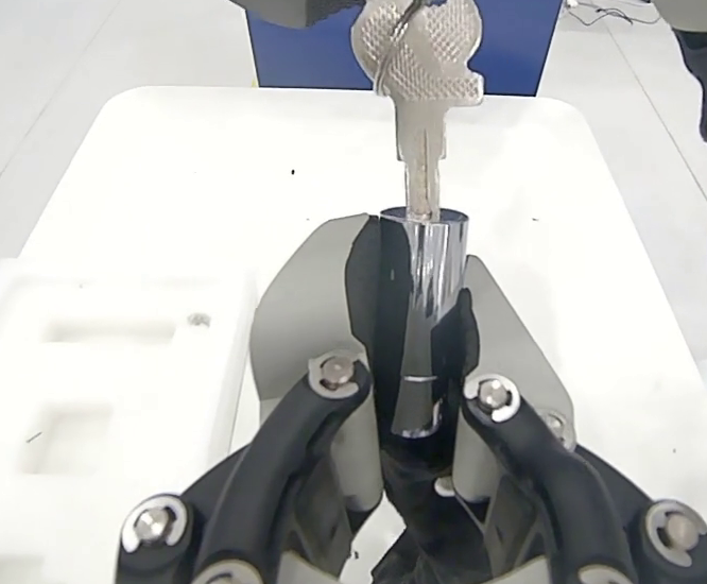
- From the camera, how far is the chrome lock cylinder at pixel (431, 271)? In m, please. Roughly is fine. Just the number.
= 0.11
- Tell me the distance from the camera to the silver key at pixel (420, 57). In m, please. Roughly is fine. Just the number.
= 0.10
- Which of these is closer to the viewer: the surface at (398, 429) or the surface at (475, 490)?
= surface at (475, 490)
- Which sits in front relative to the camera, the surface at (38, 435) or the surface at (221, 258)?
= surface at (38, 435)
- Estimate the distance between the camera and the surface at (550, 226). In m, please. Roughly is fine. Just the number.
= 0.50
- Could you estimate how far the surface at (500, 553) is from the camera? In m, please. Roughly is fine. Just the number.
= 0.08
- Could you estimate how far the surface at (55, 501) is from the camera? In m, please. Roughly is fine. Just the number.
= 0.33
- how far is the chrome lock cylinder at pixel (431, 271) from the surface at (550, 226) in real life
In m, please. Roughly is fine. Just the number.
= 0.44
